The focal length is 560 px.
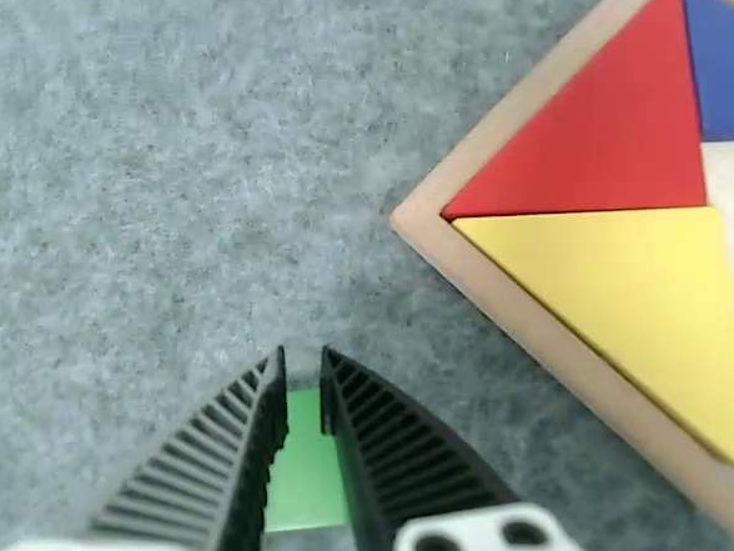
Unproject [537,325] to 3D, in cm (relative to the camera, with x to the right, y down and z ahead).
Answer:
(4.5, 1.3, 15.0)

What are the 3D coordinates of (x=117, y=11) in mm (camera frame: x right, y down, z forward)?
(-86, -91, 195)

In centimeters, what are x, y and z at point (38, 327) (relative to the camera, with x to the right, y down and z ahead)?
(-10.2, 1.6, 17.2)

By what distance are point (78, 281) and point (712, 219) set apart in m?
0.18

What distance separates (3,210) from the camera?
0.598 ft

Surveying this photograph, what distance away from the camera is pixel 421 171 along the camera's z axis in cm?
17.0

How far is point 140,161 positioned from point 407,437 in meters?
0.13

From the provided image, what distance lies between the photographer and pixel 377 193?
0.559 ft

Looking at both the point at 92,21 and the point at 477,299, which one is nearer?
the point at 477,299

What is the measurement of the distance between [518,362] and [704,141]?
7.9cm

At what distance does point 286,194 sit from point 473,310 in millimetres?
67

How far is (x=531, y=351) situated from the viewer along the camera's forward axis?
150 mm

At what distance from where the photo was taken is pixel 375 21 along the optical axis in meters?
0.18

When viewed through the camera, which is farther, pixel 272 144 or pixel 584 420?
pixel 272 144

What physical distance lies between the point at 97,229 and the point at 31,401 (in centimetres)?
5.6

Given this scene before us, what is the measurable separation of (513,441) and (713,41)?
126 mm

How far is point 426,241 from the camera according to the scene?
157 mm

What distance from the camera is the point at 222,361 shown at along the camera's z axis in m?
0.16

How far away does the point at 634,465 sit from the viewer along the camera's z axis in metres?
0.15

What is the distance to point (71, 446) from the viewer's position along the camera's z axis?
16.3cm
